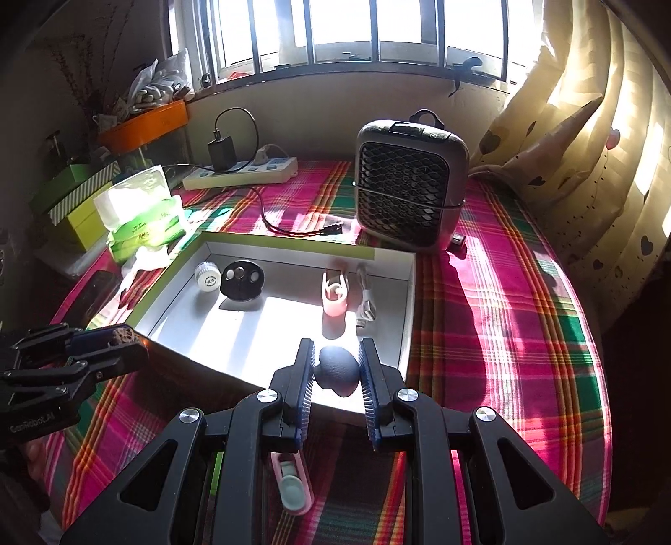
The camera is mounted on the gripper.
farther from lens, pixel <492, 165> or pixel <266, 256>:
Pixel <492, 165>
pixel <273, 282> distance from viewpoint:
25.6 cm
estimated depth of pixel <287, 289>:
24.9 cm
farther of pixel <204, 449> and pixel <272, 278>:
Pixel <272, 278>
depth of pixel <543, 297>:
21.6 cm
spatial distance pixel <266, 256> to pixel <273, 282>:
3.7 cm
